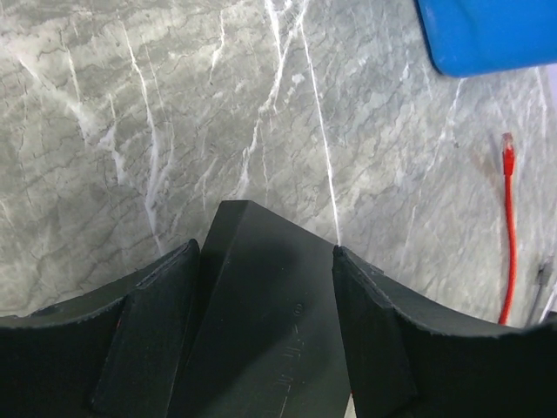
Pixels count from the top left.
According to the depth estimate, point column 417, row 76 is 10.1 inches from the camera.
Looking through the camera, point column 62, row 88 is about 4.9 inches away.
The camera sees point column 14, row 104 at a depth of 4.6 inches.
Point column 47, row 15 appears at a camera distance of 4.8 inches.
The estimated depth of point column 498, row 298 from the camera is 13.7 inches.
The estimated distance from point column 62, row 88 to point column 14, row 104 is 0.6 inches.
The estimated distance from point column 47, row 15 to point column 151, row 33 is 1.4 inches.
